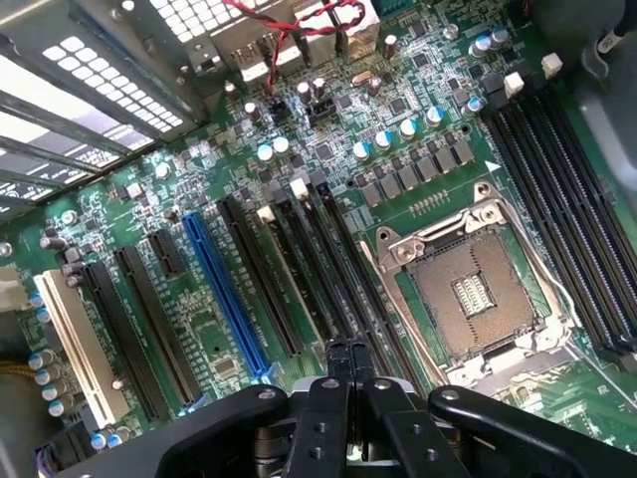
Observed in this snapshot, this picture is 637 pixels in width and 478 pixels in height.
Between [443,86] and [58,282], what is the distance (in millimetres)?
229

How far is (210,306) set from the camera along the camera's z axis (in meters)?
0.214

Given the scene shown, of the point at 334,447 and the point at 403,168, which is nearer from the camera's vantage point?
the point at 334,447

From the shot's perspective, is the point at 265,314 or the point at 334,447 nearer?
the point at 334,447

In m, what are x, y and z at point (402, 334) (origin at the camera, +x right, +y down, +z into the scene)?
(0.045, 0.048, 0.206)

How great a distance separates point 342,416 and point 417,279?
12.4cm

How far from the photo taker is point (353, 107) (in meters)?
0.210

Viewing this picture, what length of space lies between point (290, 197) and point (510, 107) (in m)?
0.123

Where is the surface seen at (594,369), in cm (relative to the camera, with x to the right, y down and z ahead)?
(14.4, 6.6, 20.1)

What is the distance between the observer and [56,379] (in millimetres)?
214

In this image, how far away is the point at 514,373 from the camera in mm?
194

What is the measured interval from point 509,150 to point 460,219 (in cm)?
4.3

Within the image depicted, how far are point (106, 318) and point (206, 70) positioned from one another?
0.138 meters

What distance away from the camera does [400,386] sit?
0.376 feet

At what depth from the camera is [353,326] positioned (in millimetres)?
208

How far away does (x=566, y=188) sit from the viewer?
0.653 feet

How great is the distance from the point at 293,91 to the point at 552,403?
215 millimetres

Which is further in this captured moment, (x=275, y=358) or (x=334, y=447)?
(x=275, y=358)

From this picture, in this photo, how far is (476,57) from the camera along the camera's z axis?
20.7 cm

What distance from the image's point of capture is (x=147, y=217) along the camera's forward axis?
21.6 centimetres

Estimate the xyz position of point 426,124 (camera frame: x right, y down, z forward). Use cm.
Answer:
(5.8, -6.3, 20.8)
